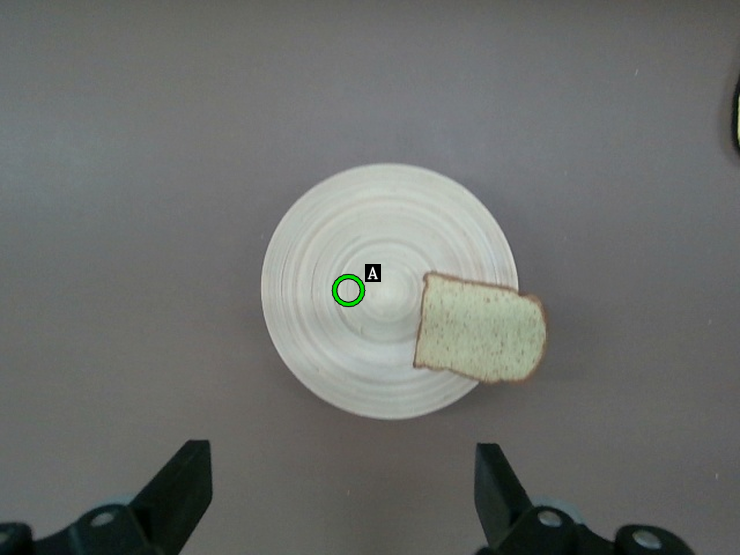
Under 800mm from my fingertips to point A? yes
